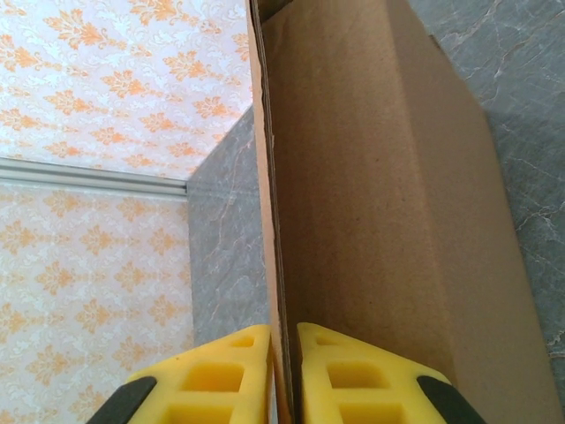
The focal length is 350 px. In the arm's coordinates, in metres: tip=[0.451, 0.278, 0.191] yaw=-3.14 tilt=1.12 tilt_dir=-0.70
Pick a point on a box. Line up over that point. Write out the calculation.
Box: pixel (393, 252)
Spot straight below the gripper: (554, 302)
Offset right in the picture ~ 0.018 m (measured in the arm's xy plane; from this camera angle, the point appears left of the landing spot)
Offset up in the picture ~ 0.023 m
Picture right, in the arm's axes = (cos(yaw), sin(yaw)) = (cos(-3.14), sin(-3.14)) = (-1.000, -0.002)
Picture up, in the arm's axes = (-sin(yaw), cos(yaw)) = (0.002, -1.000)
Move = offset right * picture right + offset up * picture up = 0.018 * (-1.000, -0.002) + 0.023 * (0.002, -1.000) = (-0.018, -0.023) m
Target = tip + move = (0.451, 0.278) + (-0.018, -0.023) = (0.433, 0.255) m
Length of the move = sqrt((-0.018)**2 + (-0.023)**2) = 0.029 m
Lined up before moving (within 0.02 m)? 0.029 >= 0.02, so no
